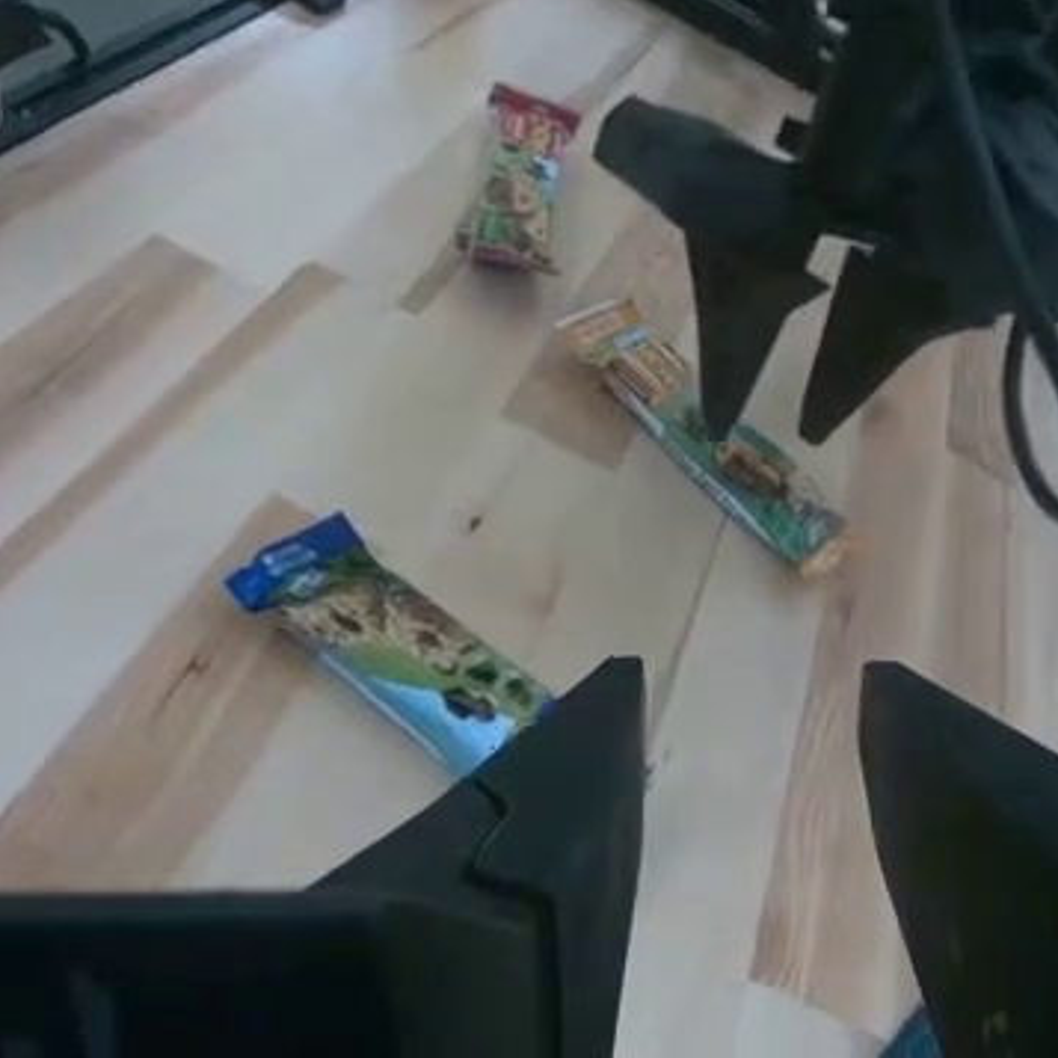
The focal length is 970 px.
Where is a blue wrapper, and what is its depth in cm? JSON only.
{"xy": [460, 697], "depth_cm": 25.2}
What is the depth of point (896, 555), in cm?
38.4
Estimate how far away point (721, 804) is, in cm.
28.2
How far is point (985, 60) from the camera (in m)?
0.267
